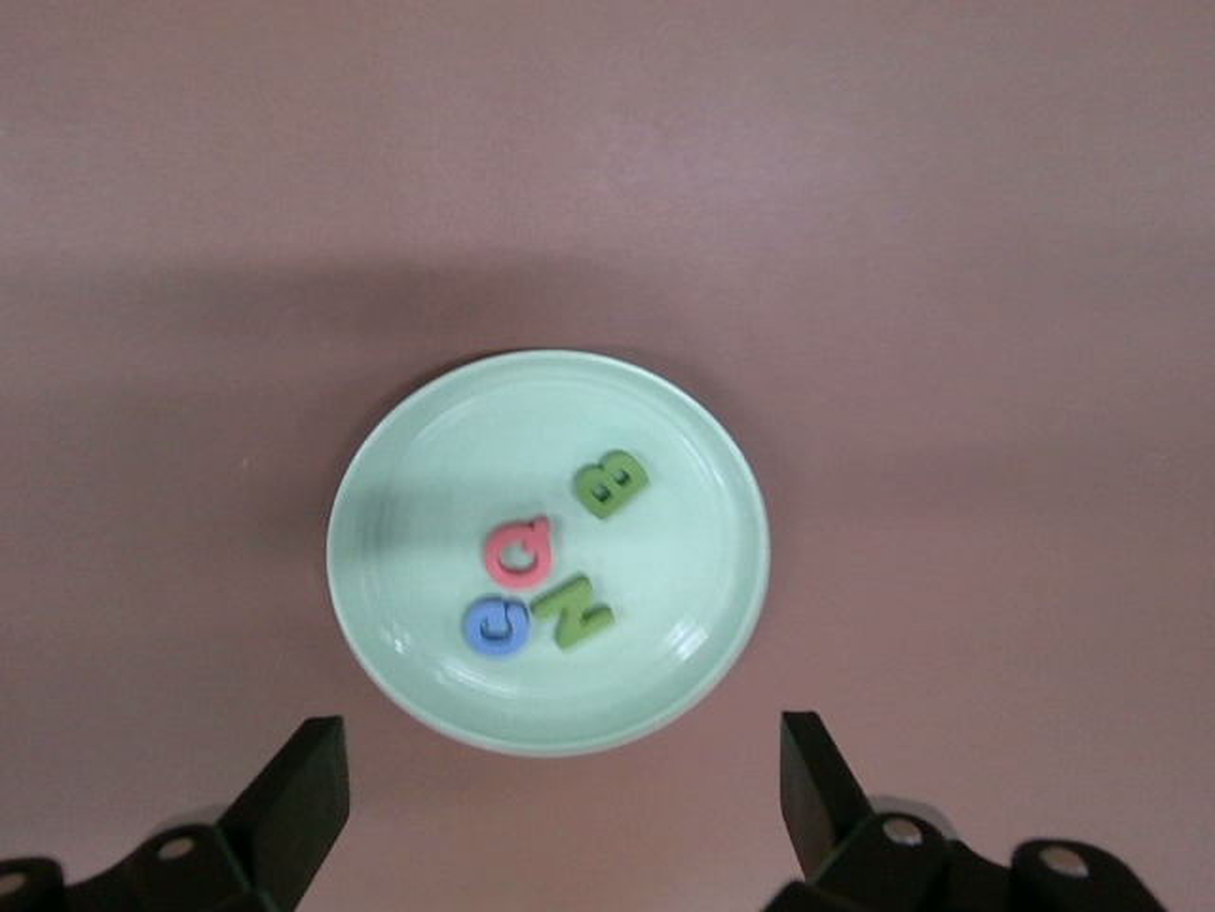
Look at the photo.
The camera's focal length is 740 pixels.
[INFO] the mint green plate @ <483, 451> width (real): 195 mm
